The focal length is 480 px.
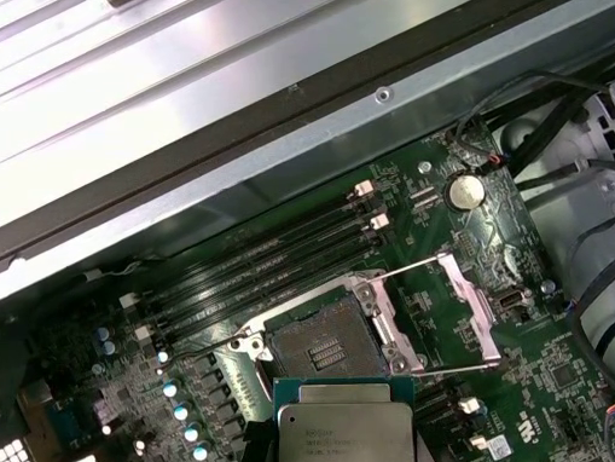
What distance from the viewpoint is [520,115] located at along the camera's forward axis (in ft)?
0.97

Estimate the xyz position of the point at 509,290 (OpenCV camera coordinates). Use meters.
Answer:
(0.116, 0.035, 0.271)

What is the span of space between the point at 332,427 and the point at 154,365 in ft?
0.57

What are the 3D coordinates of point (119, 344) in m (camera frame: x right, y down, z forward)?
(-0.113, 0.068, 0.285)

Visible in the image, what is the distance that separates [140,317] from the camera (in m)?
0.27

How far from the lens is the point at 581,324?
0.29 m

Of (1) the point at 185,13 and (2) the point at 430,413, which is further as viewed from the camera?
(1) the point at 185,13

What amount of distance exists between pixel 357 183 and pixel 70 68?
196mm

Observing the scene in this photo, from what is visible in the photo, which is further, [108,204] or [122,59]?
[122,59]

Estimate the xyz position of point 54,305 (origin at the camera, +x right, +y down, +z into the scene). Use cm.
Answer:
(-13.6, 4.0, 25.8)

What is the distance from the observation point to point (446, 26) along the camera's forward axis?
136mm

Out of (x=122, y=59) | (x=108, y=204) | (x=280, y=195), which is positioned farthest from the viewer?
(x=122, y=59)

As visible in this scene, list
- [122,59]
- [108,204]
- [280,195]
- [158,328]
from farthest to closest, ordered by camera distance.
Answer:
1. [122,59]
2. [158,328]
3. [280,195]
4. [108,204]

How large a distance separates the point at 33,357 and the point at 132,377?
2.24 inches

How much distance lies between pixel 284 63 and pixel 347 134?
0.18m

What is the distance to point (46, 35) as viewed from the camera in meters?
0.31

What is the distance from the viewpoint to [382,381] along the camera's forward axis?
0.16 meters

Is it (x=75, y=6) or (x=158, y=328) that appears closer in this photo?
(x=158, y=328)

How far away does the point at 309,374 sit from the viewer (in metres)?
0.28

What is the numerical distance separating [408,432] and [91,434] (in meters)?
0.22

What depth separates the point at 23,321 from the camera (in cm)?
24.5

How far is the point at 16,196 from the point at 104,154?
0.06m

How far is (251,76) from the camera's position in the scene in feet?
1.00
